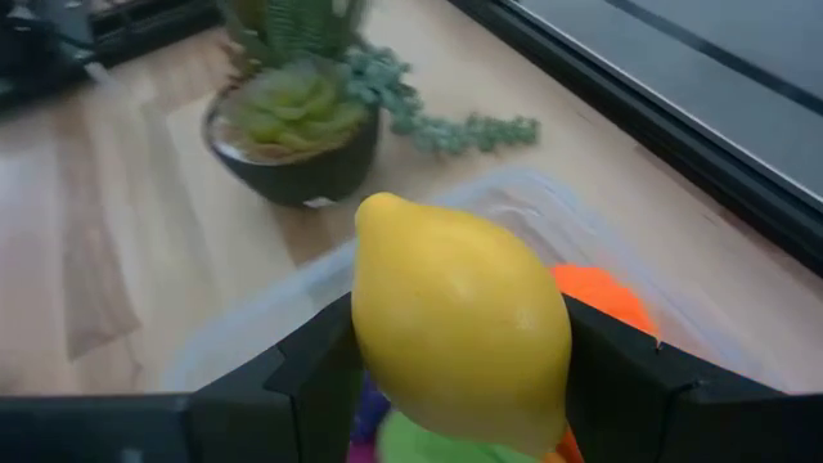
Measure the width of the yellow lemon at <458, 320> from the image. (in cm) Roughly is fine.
4
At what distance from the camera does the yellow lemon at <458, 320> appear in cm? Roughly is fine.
7
